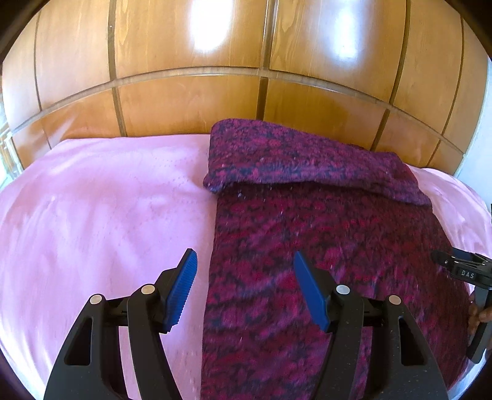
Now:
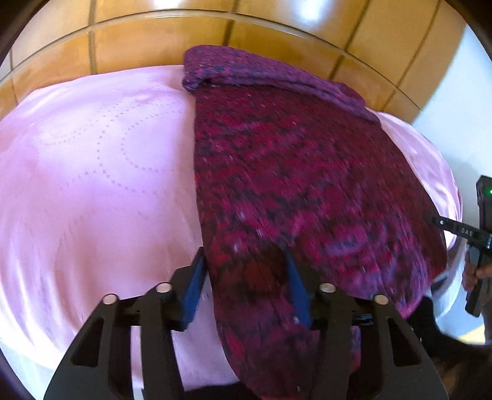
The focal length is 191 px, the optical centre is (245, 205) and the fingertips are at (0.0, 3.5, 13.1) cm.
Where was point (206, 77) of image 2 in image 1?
[230, 181]
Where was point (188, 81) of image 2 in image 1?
[209, 184]
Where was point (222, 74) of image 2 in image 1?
[248, 178]
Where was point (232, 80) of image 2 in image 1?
[262, 181]
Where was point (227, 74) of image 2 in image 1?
[254, 178]
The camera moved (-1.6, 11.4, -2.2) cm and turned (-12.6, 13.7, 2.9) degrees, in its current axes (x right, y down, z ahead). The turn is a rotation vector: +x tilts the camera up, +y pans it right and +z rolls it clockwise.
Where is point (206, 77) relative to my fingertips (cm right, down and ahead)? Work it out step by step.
In image 1: (230, 181)
Lens distortion: too large to triangulate
Estimated depth ≈ 22.9 cm
Right of the camera ≈ -5.7 cm
Down from the camera ≈ -18.8 cm
Offset = (right, down, depth) - fingertips = (-5.7, -18.8, 22.9) - (0.0, 3.5, 13.1) = (-5.7, -22.3, 9.8) cm
Between the fingers? no
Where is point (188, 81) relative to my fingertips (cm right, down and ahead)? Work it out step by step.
In image 1: (209, 184)
Lens distortion: too large to triangulate
Estimated depth ≈ 22.9 cm
Right of the camera ≈ -8.6 cm
Down from the camera ≈ -18.5 cm
Offset = (right, down, depth) - fingertips = (-8.6, -18.5, 22.9) - (0.0, 3.5, 13.1) = (-8.6, -22.0, 9.8) cm
Between the fingers? no
